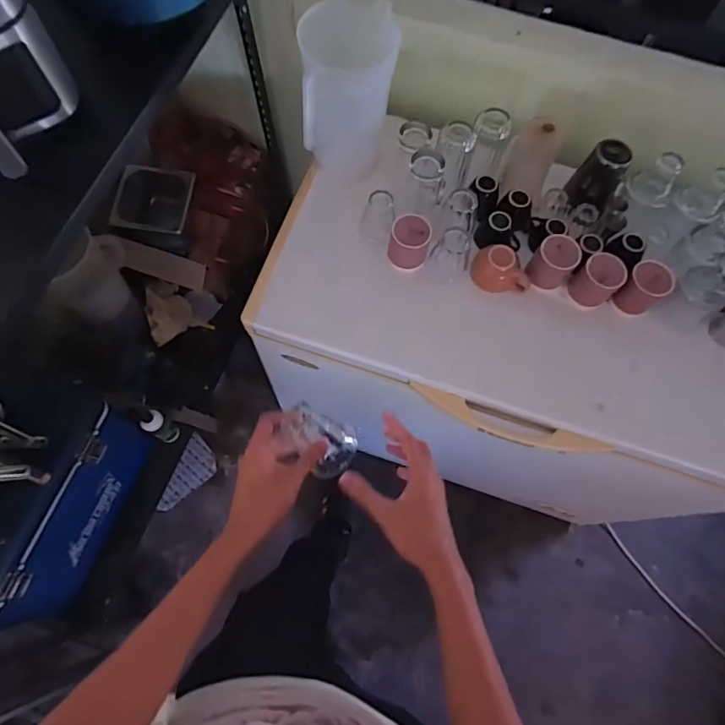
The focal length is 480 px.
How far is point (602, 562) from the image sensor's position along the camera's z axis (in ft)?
4.718

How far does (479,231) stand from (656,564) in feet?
4.158

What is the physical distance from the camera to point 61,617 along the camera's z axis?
1.007 meters

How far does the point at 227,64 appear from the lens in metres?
1.107

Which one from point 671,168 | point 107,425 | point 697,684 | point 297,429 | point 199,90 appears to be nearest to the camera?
point 297,429

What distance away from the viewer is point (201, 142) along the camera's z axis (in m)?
1.257

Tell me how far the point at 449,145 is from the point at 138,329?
0.898 m

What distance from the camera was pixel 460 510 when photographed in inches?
59.81

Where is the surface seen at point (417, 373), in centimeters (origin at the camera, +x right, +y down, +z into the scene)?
(10.5, 2.0, 91.0)

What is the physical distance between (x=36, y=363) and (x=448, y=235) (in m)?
0.849

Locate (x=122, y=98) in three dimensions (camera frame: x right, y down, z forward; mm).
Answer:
(-426, -468, 850)

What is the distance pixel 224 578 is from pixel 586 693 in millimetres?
1348

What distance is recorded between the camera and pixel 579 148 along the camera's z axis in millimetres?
924

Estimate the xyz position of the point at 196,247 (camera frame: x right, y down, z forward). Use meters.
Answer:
(-0.418, -0.290, 1.208)

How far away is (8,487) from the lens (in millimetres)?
839

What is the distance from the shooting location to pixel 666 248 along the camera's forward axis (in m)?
0.893

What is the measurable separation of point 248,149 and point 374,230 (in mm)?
625

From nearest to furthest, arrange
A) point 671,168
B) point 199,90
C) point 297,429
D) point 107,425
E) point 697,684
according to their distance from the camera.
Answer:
point 297,429 → point 671,168 → point 107,425 → point 199,90 → point 697,684

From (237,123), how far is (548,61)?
0.797 meters

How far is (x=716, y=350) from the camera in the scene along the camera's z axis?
0.846 m

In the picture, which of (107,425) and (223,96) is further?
(223,96)

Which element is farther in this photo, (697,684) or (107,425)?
(697,684)
